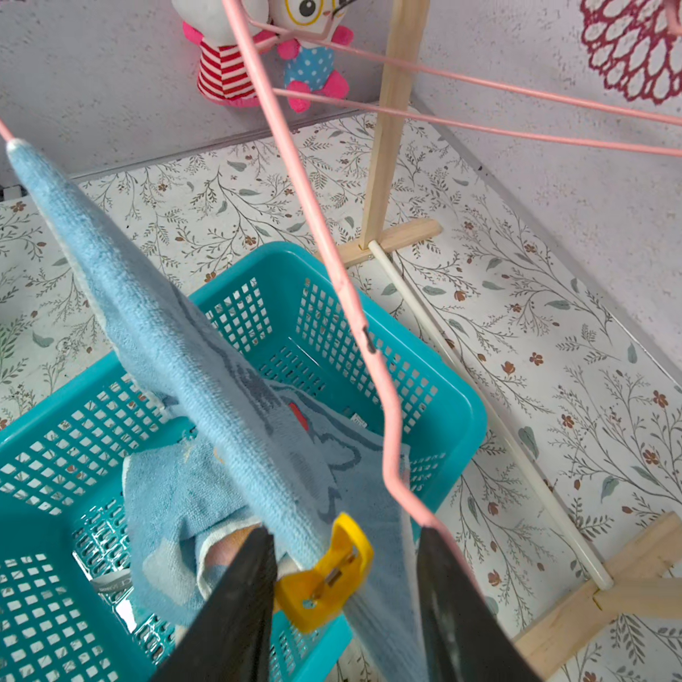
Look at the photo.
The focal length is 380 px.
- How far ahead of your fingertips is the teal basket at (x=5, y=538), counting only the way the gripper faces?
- 12.9 cm
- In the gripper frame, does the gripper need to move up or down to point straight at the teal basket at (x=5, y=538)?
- down
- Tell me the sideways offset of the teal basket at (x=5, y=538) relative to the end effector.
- left by 25.8 cm
